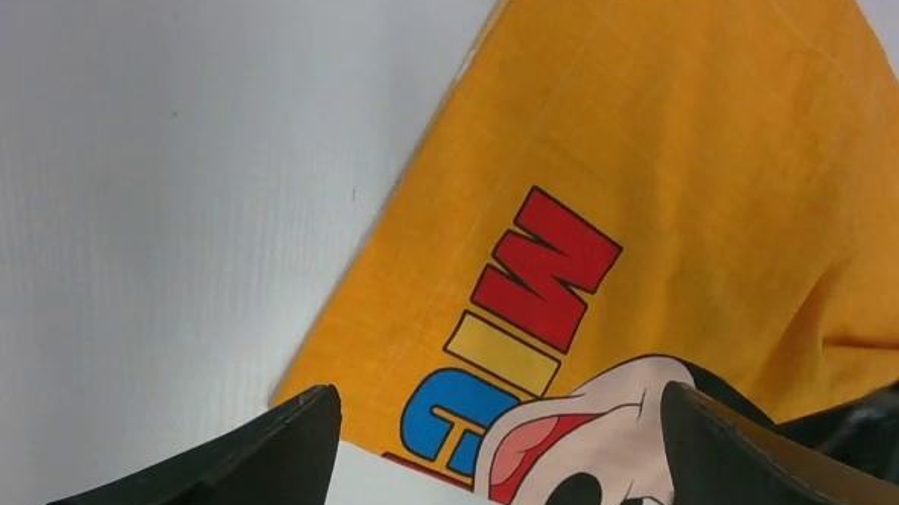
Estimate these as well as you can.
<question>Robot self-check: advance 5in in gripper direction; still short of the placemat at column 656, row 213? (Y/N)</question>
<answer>Y</answer>
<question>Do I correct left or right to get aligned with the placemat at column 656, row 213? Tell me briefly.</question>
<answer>The placemat at column 656, row 213? right.</answer>
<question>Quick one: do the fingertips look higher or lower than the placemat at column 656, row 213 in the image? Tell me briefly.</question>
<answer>The fingertips are lower in the image.</answer>
